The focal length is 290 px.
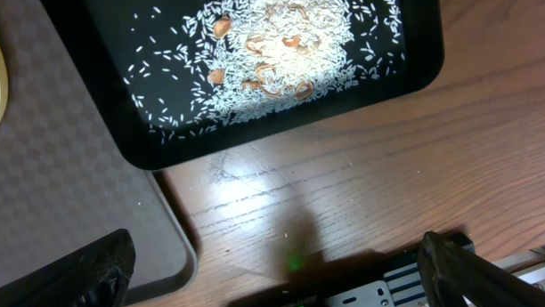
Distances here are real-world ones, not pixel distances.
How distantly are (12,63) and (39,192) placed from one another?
0.414ft

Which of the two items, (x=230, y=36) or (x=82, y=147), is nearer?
(x=230, y=36)

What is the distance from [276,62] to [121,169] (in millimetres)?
184

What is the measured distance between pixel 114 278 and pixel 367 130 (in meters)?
0.251

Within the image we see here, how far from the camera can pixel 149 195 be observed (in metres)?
0.297

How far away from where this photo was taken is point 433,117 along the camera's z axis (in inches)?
11.10

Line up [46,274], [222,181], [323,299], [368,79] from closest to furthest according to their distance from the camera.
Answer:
[46,274] → [368,79] → [222,181] → [323,299]

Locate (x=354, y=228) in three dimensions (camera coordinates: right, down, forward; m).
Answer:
(0.093, 0.084, 0.326)

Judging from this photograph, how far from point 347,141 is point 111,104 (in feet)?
0.718

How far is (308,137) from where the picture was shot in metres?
0.286

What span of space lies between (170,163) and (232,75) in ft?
0.313

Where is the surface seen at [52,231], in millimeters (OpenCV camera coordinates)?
(-236, 84, 309)

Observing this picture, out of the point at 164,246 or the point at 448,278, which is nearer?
the point at 448,278

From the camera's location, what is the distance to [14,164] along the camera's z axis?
28.0 centimetres

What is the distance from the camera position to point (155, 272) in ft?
1.095

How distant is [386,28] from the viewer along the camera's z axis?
0.249m

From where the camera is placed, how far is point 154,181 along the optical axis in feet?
0.941

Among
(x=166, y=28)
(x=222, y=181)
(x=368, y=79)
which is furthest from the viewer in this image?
(x=222, y=181)

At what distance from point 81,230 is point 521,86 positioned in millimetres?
470

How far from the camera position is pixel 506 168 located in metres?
0.306

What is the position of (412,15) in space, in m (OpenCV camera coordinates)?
(0.117, -0.115, 0.239)

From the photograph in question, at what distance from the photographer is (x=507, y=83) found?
27.2cm

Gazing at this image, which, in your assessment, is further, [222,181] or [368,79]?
[222,181]
